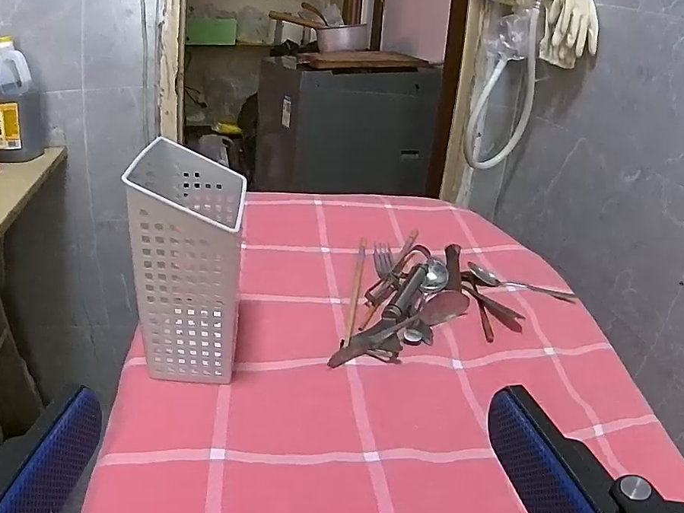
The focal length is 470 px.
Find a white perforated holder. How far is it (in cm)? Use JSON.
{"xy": [203, 310], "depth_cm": 32.8}
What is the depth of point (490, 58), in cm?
91.4
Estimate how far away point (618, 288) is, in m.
0.769
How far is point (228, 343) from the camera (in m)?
0.344
